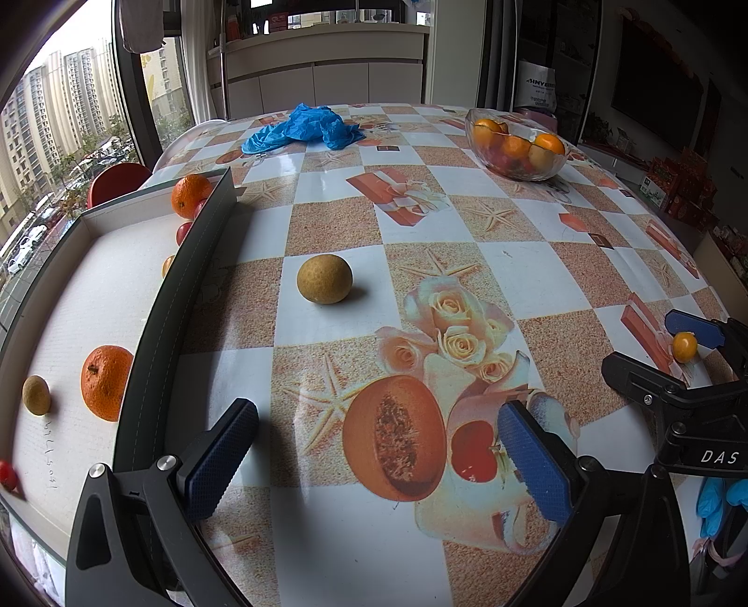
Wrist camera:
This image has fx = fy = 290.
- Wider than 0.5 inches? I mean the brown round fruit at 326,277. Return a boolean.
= True
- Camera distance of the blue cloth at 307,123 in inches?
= 11.5
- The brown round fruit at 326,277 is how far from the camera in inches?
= 5.2
